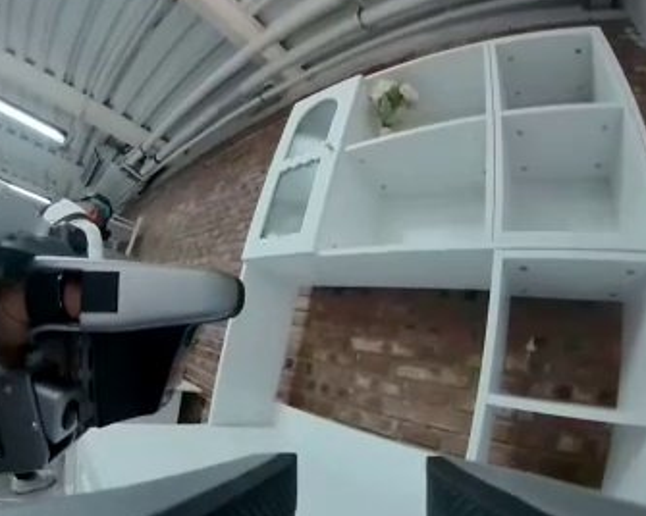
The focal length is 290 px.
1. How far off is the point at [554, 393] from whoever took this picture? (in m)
0.511 m
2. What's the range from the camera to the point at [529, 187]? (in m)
0.679 m
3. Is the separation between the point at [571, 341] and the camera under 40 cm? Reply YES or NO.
NO
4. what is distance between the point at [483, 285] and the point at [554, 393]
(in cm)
32.3 cm
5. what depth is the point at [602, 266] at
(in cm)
34.9 cm
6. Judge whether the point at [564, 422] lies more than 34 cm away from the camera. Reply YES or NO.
YES
